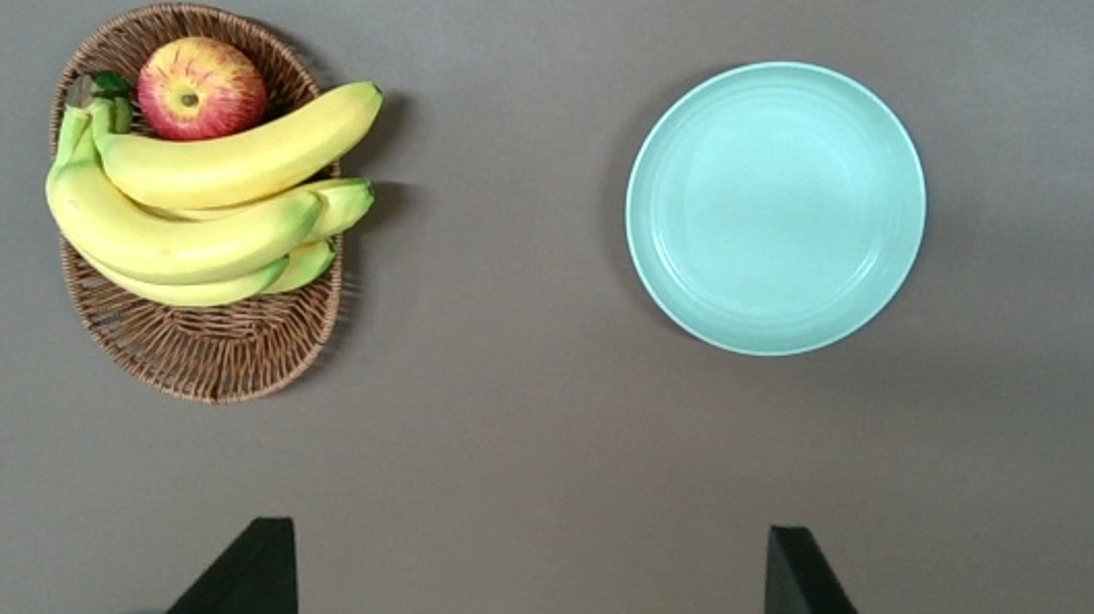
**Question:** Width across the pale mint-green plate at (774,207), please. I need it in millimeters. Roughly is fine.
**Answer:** 199 millimetres

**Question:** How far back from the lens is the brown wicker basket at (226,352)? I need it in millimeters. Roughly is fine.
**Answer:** 595 millimetres

